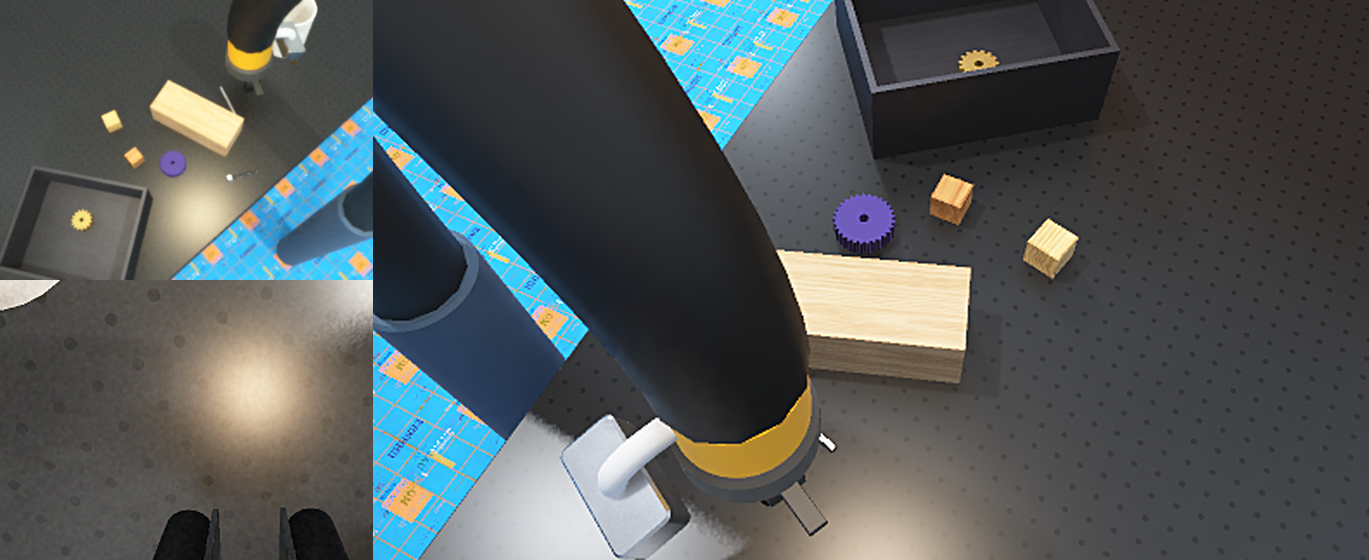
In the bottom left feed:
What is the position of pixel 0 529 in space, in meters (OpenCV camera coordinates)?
(-0.066, 0.041, 0.137)

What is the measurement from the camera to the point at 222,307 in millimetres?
104

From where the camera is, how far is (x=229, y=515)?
0.399 feet

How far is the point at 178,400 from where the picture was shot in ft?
0.374

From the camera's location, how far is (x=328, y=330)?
101 mm

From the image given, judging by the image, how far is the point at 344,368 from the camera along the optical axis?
10.2cm

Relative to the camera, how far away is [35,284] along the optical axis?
0.104m

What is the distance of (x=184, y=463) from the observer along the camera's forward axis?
0.119m

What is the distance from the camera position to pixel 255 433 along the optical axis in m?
0.113

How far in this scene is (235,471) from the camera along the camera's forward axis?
0.384 ft
